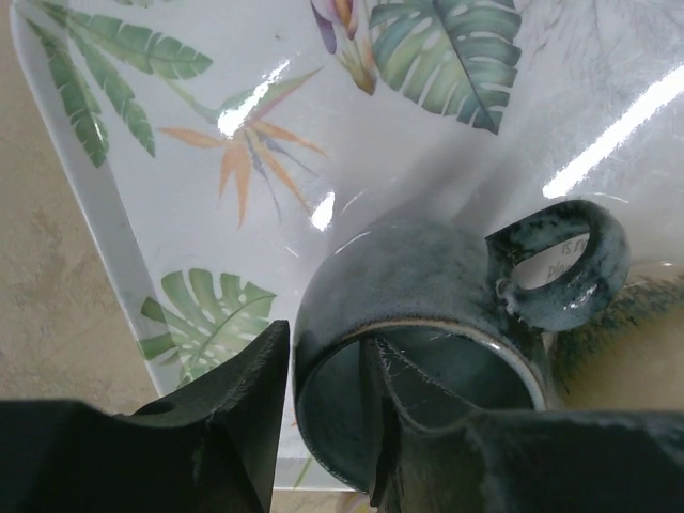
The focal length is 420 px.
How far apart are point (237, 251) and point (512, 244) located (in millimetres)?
135

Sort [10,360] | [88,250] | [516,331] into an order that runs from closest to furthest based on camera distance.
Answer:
[516,331] < [88,250] < [10,360]

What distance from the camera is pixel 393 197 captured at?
19.2 cm

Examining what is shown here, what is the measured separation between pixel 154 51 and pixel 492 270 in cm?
16.6

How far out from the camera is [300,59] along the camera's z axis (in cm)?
17.2

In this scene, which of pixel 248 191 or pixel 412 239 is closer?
pixel 412 239

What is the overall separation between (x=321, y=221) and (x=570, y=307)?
119 millimetres

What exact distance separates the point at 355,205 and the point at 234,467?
0.460 feet

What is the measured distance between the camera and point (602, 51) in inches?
6.26

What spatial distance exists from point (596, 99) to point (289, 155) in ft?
0.429

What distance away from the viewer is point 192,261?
0.723 feet

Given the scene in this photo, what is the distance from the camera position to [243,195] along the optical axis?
0.201 m

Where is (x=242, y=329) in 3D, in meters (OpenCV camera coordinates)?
(-0.060, 0.040, 0.236)

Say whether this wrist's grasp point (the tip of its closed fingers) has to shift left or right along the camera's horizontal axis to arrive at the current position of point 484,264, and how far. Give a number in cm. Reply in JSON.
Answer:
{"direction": "right", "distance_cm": 5.3}

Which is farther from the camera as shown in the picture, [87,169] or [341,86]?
[87,169]

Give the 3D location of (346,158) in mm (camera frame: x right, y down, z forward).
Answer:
(0, -46, 187)

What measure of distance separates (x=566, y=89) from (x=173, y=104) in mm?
168

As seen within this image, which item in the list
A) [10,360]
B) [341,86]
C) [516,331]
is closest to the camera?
[516,331]

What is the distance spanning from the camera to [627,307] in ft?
0.489

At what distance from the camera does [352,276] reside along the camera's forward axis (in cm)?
14.5

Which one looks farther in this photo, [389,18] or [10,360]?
[10,360]

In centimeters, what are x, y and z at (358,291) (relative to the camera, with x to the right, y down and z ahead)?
(0.4, 1.0, 13.6)

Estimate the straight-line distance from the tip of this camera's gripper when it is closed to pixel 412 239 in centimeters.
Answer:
4.5

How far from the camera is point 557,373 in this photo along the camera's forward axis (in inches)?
6.38

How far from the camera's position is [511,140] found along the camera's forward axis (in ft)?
0.578

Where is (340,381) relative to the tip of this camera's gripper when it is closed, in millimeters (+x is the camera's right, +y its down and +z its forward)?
(6, 19, 3)

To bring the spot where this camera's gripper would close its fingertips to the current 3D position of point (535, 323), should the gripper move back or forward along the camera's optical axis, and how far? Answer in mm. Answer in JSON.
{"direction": "back", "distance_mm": 29}
